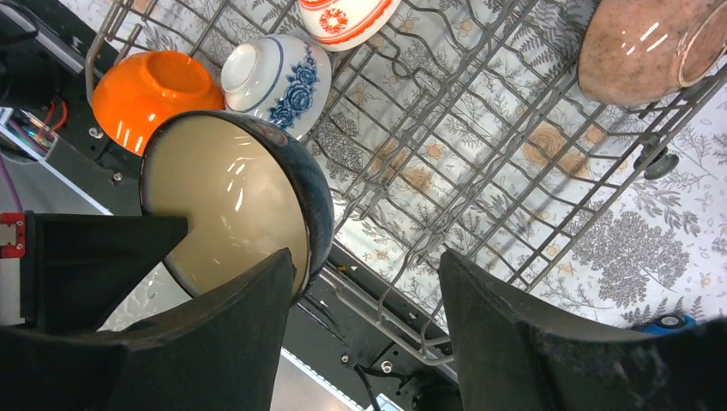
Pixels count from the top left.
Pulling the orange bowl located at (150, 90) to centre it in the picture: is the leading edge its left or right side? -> right
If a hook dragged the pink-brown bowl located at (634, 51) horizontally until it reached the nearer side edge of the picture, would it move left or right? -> right
